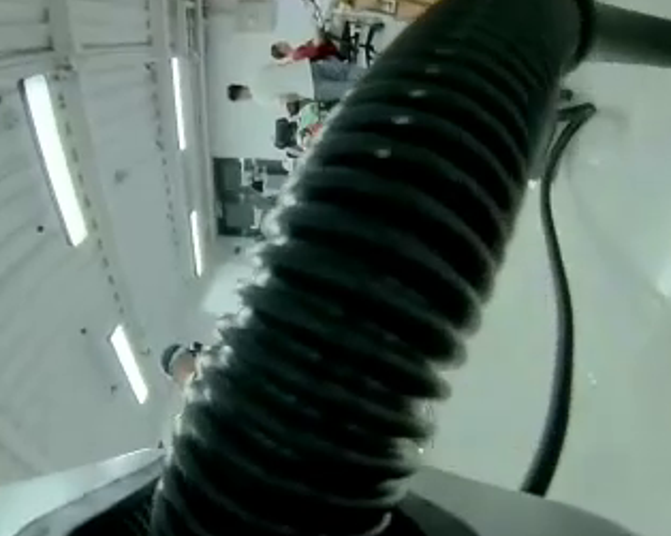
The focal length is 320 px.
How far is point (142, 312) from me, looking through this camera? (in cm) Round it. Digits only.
355
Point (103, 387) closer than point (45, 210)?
nope
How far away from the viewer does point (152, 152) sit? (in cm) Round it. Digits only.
392
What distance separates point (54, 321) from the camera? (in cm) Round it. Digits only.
210
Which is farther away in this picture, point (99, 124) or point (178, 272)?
point (178, 272)
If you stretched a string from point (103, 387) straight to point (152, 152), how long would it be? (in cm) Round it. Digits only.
322
